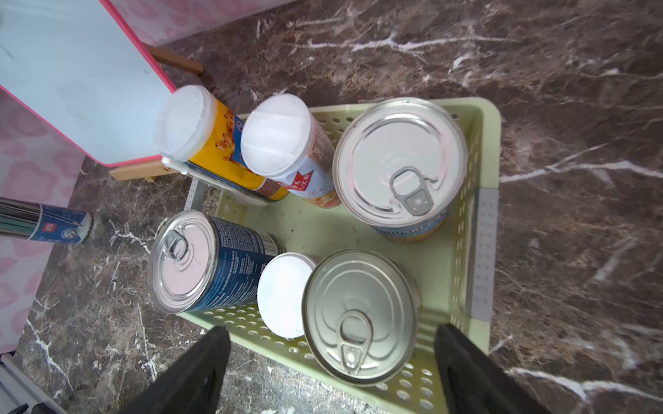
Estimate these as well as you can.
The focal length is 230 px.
The approach-axis offset between the TCP and the pale green basket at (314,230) is 18.4 centimeters.
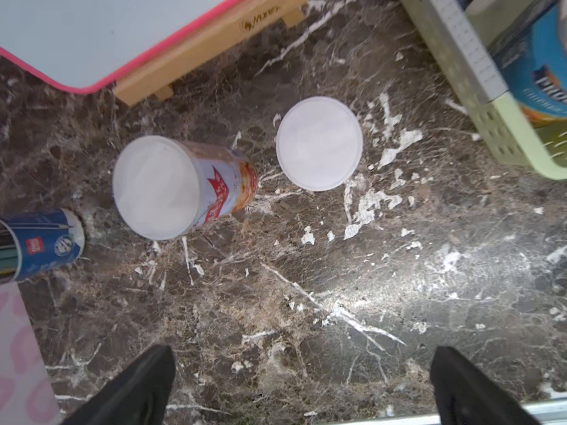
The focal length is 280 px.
The approach-axis offset between the TCP and the pale green basket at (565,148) is 12.9 centimeters.
